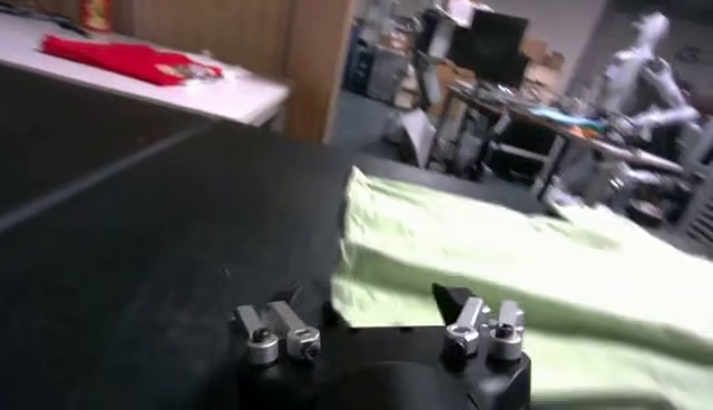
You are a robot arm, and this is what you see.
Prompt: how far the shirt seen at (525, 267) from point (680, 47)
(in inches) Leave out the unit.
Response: 355.6

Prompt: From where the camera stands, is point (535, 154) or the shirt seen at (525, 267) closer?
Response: shirt seen at (525, 267)

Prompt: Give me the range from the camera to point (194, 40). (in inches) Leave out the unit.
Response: 48.8

